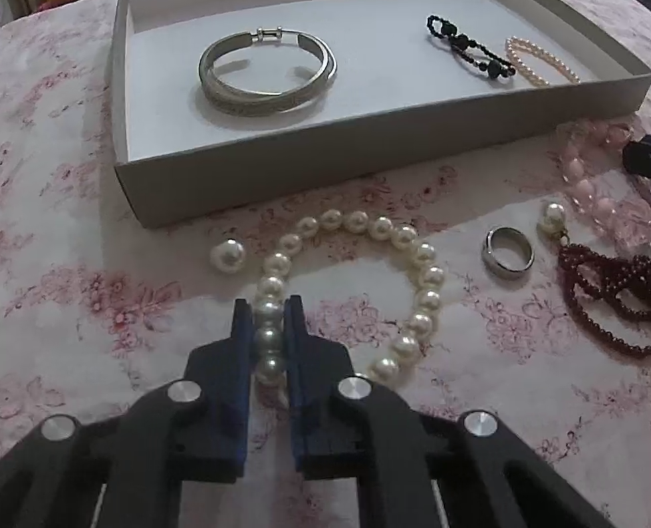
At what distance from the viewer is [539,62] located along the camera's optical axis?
236mm

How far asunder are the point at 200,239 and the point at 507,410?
4.85 inches

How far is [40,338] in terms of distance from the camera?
0.12m

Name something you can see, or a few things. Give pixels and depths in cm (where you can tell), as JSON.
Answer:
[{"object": "silver ring", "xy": [508, 250]}, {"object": "black bead bracelet", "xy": [470, 47]}, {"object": "white pearl bracelet", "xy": [423, 270]}, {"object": "dark red bead bracelet", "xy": [616, 304]}, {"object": "grey tray", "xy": [335, 169], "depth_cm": 15.4}, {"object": "pearl earring", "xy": [554, 216], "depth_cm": 15.2}]

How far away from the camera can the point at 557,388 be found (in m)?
0.12

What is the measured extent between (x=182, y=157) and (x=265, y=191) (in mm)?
37

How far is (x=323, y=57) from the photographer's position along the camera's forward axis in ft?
0.65

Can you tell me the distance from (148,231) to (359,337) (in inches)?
3.42

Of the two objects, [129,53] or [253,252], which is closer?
[253,252]

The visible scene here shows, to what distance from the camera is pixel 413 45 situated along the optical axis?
0.749 ft

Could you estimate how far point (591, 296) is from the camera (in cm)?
14.1

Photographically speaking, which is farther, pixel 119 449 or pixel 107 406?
pixel 107 406

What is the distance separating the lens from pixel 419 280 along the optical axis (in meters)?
0.14

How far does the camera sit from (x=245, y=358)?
0.305 ft

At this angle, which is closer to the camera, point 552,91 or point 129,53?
point 552,91

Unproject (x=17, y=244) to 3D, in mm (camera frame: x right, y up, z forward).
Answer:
(-128, 4, 136)

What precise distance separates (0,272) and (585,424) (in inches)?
9.01

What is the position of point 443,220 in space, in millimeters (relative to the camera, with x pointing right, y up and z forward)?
(47, 16, 157)
